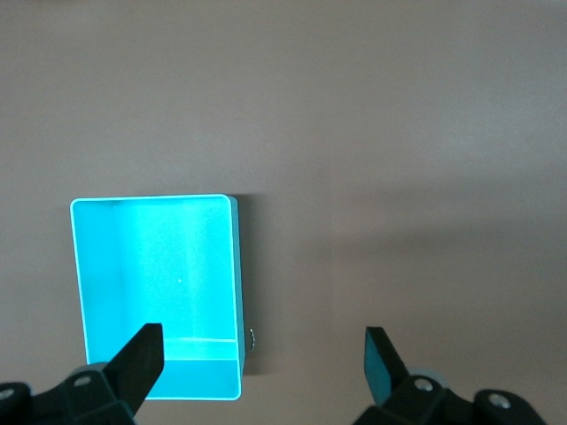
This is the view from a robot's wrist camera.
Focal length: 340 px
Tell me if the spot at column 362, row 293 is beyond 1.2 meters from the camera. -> No
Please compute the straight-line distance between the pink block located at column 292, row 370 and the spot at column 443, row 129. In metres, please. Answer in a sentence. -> The camera can't see the pink block from here.
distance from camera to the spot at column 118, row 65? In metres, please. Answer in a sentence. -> Measured from the camera, the spot at column 118, row 65 is 0.578 meters away.
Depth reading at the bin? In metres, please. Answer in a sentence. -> In camera coordinates, the bin has a depth of 0.539 meters.
